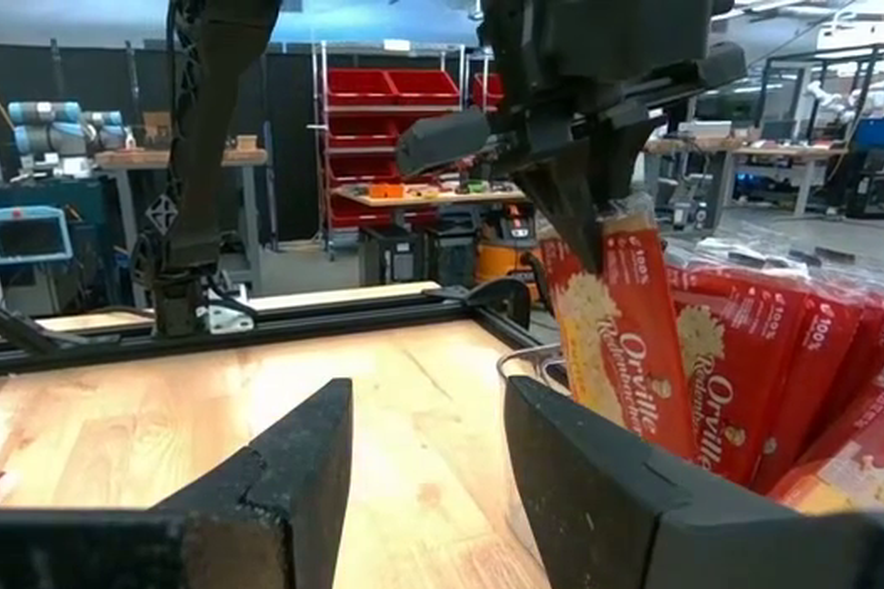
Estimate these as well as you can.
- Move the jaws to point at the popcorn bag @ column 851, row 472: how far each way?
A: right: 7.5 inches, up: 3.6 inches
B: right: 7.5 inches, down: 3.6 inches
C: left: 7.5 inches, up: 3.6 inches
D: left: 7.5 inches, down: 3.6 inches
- B
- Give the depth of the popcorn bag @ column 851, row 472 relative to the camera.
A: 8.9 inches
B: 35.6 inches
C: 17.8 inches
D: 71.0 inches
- A
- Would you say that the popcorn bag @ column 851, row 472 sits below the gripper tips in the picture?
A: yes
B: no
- A
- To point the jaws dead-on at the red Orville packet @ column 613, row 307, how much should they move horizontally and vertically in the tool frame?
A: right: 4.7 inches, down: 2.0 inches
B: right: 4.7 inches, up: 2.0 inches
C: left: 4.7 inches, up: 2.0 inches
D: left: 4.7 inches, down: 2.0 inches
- A
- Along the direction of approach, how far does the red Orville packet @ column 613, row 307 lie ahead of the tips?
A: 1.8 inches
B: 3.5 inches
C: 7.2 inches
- C
